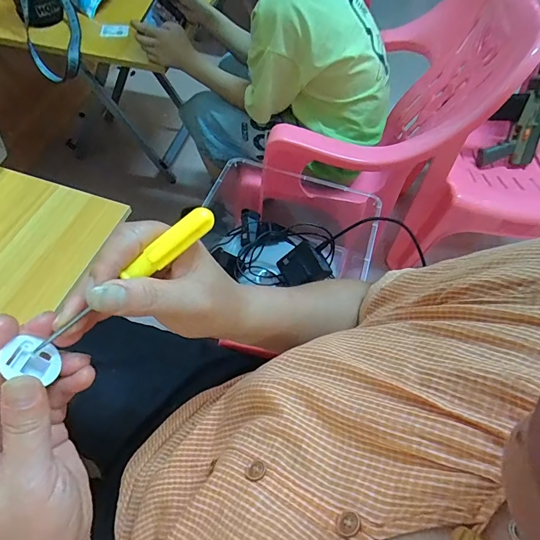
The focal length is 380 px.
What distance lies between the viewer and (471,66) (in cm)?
71.0

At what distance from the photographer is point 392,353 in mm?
259

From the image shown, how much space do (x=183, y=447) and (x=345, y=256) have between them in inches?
22.89

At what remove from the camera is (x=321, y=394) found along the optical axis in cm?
25.1

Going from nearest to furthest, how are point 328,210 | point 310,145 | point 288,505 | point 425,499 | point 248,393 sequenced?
1. point 425,499
2. point 288,505
3. point 248,393
4. point 310,145
5. point 328,210

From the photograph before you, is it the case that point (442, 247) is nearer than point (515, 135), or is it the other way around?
point (515, 135)

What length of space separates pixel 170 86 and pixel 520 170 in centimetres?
115.1

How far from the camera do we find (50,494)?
200 mm

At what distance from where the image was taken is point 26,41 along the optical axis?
32.84 inches

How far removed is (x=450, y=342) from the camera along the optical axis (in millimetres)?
242

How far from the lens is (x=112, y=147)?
1.41 metres

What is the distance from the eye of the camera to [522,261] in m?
0.25

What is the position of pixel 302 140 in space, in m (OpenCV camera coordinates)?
(0.058, -0.231, 0.676)

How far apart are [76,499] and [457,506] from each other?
0.20m

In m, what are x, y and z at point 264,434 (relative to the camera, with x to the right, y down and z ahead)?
(-0.004, 0.111, 0.255)

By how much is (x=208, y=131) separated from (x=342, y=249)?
1.350 ft

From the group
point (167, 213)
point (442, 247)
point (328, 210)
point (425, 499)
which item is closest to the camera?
point (425, 499)

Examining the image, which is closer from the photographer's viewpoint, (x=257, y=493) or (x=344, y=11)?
(x=257, y=493)

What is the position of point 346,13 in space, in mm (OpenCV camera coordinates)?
(150, -502, 741)

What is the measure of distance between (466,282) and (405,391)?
0.298 feet

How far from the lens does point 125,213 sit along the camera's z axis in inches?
21.06

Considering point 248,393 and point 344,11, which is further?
point 344,11

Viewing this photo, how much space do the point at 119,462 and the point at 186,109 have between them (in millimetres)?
743
